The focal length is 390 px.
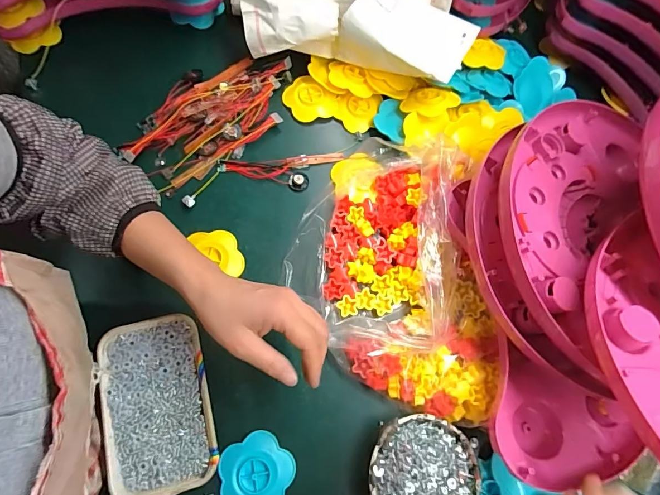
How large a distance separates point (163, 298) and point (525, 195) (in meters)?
0.427

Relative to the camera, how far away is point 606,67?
599 mm

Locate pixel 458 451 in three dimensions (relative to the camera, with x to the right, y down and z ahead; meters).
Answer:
(0.138, 0.218, 0.409)

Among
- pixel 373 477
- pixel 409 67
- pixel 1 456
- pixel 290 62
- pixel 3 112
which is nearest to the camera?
pixel 1 456

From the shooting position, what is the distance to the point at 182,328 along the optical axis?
0.436m

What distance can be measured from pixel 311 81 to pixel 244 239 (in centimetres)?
26.2

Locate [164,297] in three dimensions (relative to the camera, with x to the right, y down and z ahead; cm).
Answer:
(-19.8, 6.0, 46.2)

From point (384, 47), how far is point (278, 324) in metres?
0.374

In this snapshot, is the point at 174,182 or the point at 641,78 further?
the point at 641,78

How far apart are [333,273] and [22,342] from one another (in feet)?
1.024

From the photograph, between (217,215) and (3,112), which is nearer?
(3,112)

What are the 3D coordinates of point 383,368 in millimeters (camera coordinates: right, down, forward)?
(62, 141, 448)

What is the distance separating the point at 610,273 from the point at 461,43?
33.9 centimetres

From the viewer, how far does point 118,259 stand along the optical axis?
0.470 m

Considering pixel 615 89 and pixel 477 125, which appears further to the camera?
pixel 615 89

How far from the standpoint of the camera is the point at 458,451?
1.343 feet

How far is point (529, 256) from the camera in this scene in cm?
38.1

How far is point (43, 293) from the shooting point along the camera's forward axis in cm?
27.7

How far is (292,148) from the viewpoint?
0.552m

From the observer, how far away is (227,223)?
50.0 cm

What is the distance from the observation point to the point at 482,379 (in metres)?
0.430

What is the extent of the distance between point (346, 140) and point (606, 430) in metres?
0.467

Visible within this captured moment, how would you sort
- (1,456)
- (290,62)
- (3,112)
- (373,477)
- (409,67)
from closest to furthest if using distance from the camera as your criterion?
(1,456) < (3,112) < (373,477) < (409,67) < (290,62)
